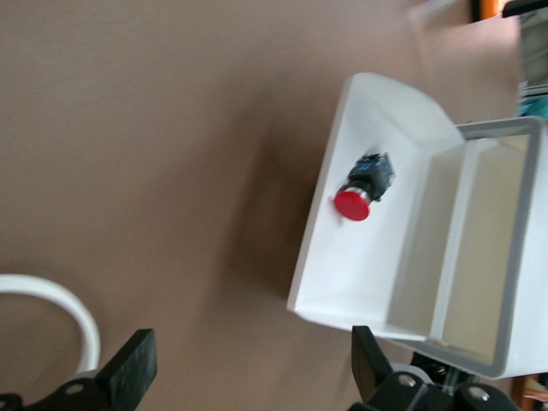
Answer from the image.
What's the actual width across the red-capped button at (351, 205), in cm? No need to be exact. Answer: About 4 cm, judging by the image.
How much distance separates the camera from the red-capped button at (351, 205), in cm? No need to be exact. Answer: It's 33 cm away.
